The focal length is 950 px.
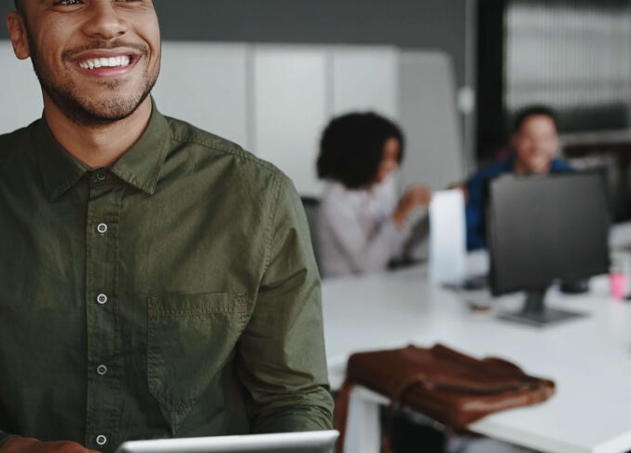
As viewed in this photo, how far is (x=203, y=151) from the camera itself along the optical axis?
1521 millimetres

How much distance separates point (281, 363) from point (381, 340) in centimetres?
138

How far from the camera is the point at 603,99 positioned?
11716 millimetres

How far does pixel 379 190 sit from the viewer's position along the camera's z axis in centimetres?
428

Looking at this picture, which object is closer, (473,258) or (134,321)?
(134,321)

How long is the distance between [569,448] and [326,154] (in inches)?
93.5

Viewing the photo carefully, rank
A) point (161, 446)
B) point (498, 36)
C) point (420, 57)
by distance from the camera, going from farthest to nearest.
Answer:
1. point (498, 36)
2. point (420, 57)
3. point (161, 446)

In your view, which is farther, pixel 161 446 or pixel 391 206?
pixel 391 206

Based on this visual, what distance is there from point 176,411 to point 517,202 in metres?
1.71

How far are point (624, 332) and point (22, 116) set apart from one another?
1982mm

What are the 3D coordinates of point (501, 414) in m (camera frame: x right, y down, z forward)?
(0.43, 0.43, 2.21)

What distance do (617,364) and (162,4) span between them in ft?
13.0

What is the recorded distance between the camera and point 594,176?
3152 millimetres

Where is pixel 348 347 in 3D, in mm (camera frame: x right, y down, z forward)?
(94, 348, 2743)

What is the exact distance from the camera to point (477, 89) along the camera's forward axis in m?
10.1

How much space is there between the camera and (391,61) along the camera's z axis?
6848 mm

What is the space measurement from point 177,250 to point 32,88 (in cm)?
38

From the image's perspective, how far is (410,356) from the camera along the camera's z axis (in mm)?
2473

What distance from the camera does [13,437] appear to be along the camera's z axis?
1358 mm

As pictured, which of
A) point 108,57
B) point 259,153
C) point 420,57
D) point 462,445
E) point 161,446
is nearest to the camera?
point 161,446

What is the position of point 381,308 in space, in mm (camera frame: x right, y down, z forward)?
(228, 281, 3281)

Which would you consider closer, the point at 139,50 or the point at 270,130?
the point at 139,50

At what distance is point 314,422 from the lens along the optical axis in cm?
147
